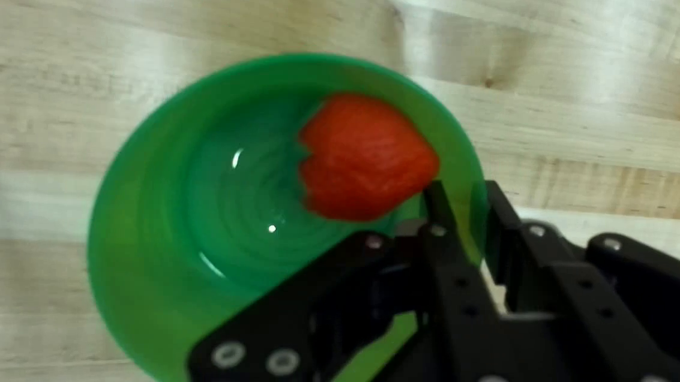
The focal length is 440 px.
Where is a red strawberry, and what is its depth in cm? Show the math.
Position in the image: (365, 157)
Edge pixels: (304, 199), (407, 118)
Size in the image = √((407 - 304)² + (199 - 118)²) = 131 px
Real size ≈ 4.4 cm
Depth = focal length × real size / size in the image = 440 × 4.4 / 131 = 14.8 cm
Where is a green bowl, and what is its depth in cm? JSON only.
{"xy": [144, 262], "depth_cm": 14.5}
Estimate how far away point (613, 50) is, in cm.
19.7
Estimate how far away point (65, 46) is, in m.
0.14
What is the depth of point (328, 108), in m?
0.15
